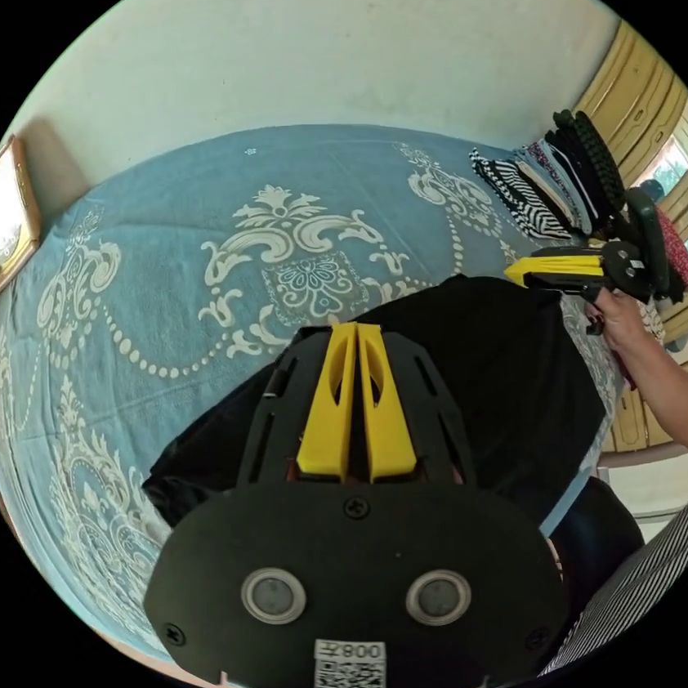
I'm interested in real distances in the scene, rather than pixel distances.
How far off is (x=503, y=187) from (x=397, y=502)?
2.322 ft

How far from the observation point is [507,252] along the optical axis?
354 mm

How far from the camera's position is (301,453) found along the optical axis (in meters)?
0.065

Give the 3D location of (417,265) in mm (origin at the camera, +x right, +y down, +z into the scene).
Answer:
(103, -110, 299)

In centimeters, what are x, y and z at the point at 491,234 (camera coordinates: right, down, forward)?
(29.0, -21.3, 36.2)

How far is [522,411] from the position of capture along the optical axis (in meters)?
0.237

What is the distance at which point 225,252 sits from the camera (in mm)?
256

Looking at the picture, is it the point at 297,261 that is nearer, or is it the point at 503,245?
the point at 297,261

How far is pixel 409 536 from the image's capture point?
0.041 meters

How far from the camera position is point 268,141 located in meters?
0.347

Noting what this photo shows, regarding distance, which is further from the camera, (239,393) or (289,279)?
(289,279)

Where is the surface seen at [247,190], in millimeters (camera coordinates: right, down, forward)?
(-156, -238, 294)

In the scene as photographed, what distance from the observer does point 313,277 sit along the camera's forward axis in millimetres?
265

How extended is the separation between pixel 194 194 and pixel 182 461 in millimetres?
379

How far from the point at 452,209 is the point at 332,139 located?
1.004ft

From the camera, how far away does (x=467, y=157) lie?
494mm

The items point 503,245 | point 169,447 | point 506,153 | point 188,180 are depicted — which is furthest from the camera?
point 506,153

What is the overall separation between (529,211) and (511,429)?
20.37 inches

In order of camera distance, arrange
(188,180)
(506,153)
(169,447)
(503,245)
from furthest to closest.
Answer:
1. (506,153)
2. (503,245)
3. (188,180)
4. (169,447)

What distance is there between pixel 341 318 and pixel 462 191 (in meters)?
0.439

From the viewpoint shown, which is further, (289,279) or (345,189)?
(345,189)

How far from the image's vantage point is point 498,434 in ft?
0.726

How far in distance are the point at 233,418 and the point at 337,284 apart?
183 mm
